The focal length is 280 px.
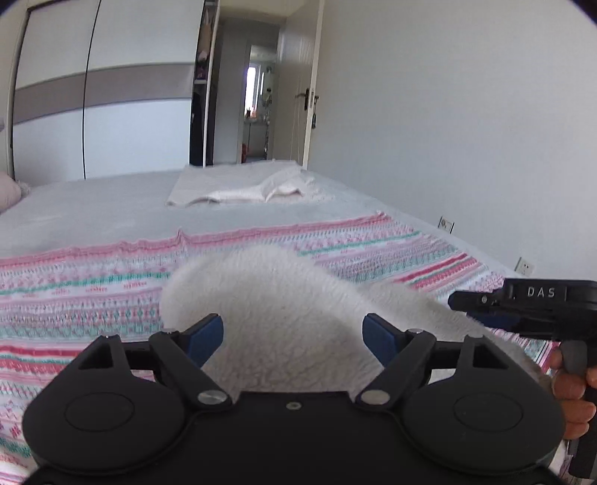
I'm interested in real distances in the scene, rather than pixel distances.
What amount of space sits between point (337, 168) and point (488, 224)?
1158mm

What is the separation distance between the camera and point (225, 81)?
3.163m

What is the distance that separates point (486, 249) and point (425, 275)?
3.038ft

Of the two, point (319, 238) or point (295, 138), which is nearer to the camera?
point (319, 238)

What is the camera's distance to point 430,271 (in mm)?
506

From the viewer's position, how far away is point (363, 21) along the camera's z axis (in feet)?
4.453

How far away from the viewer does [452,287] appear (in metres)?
0.452

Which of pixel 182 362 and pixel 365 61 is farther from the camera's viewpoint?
pixel 365 61

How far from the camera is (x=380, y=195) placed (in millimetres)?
1666

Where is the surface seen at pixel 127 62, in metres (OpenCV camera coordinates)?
(-1.168, -1.355, 1.368)

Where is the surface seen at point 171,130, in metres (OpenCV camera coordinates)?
(-0.877, -0.890, 1.760)

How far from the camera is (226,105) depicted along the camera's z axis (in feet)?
10.904

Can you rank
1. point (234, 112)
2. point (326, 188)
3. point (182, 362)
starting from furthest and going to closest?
1. point (234, 112)
2. point (326, 188)
3. point (182, 362)

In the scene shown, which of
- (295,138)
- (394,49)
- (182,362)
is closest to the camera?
(182,362)

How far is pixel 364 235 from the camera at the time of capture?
2.154 feet

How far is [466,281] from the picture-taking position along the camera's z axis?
18.47 inches

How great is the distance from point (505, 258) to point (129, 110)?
2454mm

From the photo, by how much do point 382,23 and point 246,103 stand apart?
280.2cm

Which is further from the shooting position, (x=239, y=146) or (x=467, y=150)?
(x=239, y=146)

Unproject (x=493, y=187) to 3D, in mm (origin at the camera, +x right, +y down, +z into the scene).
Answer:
(947, -299, 1017)

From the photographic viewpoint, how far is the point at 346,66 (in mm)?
1614

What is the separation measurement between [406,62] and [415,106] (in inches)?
11.52

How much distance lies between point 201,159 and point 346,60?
1315 mm
